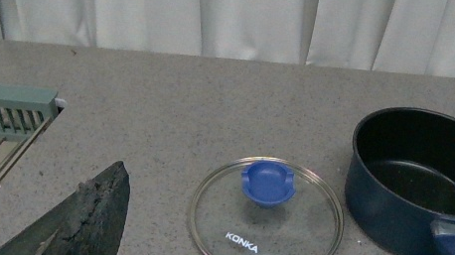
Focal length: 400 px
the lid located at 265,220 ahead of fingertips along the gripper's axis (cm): 23.4
